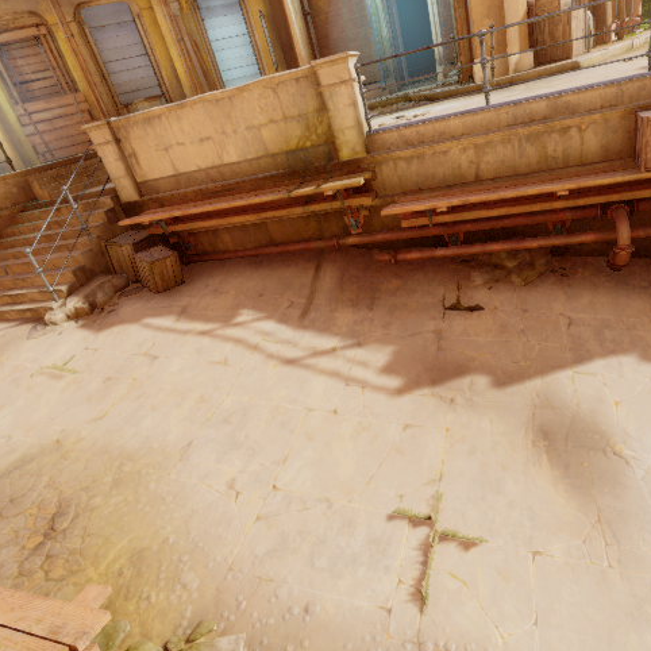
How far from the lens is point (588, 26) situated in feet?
28.8

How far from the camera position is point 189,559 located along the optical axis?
4.14m

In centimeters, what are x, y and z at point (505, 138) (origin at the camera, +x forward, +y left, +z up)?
(579, -260, 270)

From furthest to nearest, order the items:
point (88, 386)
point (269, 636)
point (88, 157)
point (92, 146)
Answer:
point (88, 157) → point (92, 146) → point (88, 386) → point (269, 636)

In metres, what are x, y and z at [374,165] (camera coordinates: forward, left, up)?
(6.66, -0.80, 2.58)

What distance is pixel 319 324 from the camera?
22.0 feet

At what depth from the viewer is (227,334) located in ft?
22.1

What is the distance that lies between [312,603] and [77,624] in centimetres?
163

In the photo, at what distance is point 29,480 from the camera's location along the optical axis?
16.8ft

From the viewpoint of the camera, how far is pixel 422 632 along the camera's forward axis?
3331 millimetres

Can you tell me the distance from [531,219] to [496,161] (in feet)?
3.34

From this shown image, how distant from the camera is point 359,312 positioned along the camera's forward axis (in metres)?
6.76

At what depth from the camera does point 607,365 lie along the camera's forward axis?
16.6 ft

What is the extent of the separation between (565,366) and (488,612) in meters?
3.00

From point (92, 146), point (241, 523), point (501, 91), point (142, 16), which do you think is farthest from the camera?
point (142, 16)

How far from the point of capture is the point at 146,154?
8.17 meters

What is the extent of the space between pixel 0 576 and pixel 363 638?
10.4 ft

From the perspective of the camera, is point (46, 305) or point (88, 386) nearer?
point (88, 386)

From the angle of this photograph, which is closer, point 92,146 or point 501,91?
point 501,91

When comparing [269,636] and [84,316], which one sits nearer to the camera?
[269,636]

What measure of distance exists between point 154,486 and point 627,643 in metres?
4.28

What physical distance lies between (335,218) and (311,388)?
321 centimetres

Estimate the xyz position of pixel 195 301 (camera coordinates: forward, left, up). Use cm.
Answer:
(763, 219, 44)
